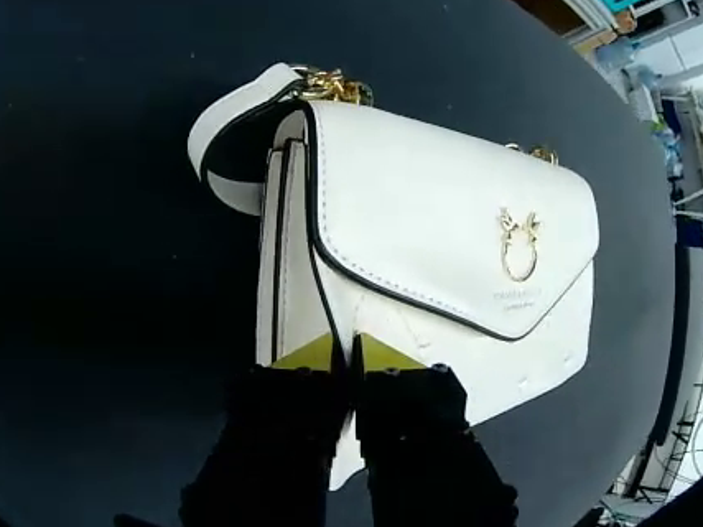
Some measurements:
(1) Could you estimate how far the spot at (501,371) is from the camera (m)? Just the number.
Solution: 0.149
(2) How far away does the spot at (320,2) sit from the point where this was shot (m)? Just the number.
Solution: 0.176
(3) Need depth of the spot at (616,111) from the camera. (Unit: m) Just the number.
Solution: 0.415
(4) How long would a straight line from the spot at (420,205) to the spot at (544,88) be (m)? Just the number.
Solution: 0.294
(5) how far is the spot at (478,259) from the spot at (616,111) in real life
(Unit: m) Just the number.
Solution: 0.543
